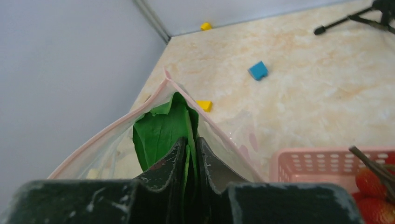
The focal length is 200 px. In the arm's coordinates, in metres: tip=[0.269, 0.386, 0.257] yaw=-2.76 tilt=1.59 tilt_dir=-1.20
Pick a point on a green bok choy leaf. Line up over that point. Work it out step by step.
Green bok choy leaf: at (161, 126)
Where the gripper would land: (192, 141)
Offset right in the picture ≈ -0.020 m
Offset up in the picture ≈ 0.011 m
Picture right, in the arm's axes = (cos(yaw), sin(yaw)) = (cos(-2.76), sin(-2.76)) = (-0.928, -0.372)
Picture up, in the arm's axes = (-sin(yaw), cos(yaw)) = (0.372, -0.928)
Move = offset right × picture right + offset up × picture up = -0.020 × (-0.928, -0.372) + 0.011 × (0.372, -0.928) = (0.023, -0.003) m
Target = tip + move = (0.269, 0.386) + (0.023, -0.003) = (0.292, 0.383) m
Length of the move = √(0.023² + (-0.003)²) = 0.023 m
Already lined up (within 0.02 m)? 0.023 ≥ 0.02, so no
